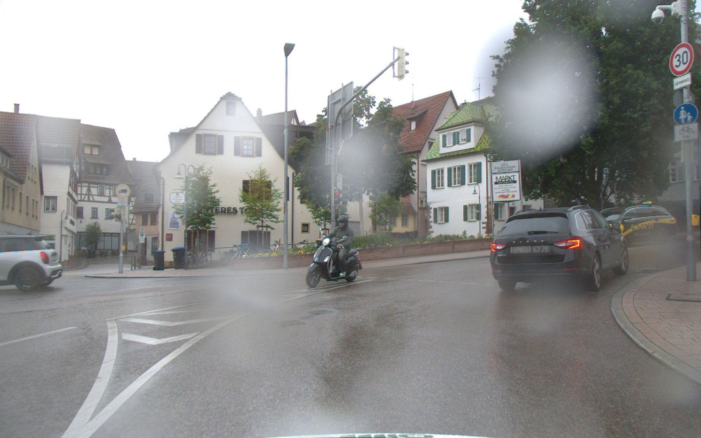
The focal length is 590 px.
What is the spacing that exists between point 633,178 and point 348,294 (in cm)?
2370

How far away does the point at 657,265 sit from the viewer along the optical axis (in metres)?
13.7

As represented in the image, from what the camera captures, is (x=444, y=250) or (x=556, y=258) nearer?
(x=556, y=258)

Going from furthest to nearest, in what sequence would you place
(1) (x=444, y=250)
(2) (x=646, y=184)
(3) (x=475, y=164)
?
1. (3) (x=475, y=164)
2. (2) (x=646, y=184)
3. (1) (x=444, y=250)

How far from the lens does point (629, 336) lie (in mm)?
6980

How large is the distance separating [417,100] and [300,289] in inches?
2286

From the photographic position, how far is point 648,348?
6336mm

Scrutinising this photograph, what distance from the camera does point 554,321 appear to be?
8.00 meters

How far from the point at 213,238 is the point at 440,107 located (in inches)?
1329

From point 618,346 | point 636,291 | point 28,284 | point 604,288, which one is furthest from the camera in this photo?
point 28,284

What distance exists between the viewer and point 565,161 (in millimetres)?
35179

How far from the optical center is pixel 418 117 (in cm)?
6517

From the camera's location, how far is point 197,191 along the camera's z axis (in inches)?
1404

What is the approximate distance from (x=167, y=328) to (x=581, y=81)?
28159mm

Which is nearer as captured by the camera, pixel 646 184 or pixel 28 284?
pixel 28 284

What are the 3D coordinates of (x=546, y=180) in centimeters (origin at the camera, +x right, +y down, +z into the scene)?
(1068, -190, 3309)

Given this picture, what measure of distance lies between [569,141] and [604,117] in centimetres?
206

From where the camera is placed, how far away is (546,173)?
32285 millimetres

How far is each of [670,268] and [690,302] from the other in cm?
497

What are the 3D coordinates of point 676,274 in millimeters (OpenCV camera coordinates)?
(6322, 1109, 11642)

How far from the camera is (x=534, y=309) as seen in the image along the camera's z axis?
30.9ft

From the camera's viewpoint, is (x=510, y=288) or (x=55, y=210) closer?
(x=510, y=288)

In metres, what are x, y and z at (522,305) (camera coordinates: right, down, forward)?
(2.67, 1.38, 9.50)
